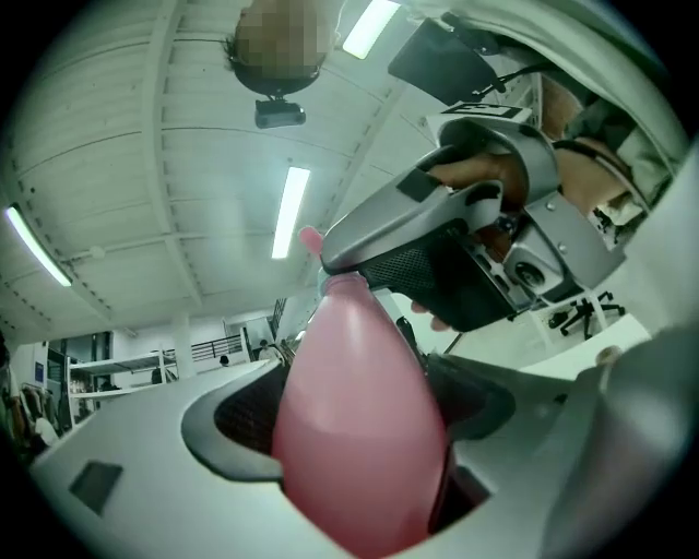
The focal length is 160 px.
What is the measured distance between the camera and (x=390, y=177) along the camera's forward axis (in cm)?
193.1

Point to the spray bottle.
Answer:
[356, 480]
